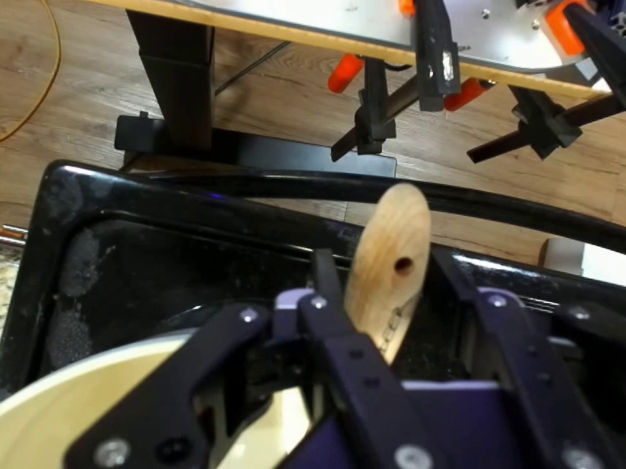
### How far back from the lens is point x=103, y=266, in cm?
About 27.3 cm.

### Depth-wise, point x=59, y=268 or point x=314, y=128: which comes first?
Point x=59, y=268 is in front.

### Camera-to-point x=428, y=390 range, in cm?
About 9.6 cm from the camera.

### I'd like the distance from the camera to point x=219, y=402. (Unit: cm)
It's roughly 10.3 cm from the lens.

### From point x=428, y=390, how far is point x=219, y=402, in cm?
Looks like 4.4 cm.

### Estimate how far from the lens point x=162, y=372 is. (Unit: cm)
The camera is 9.7 cm from point x=162, y=372.

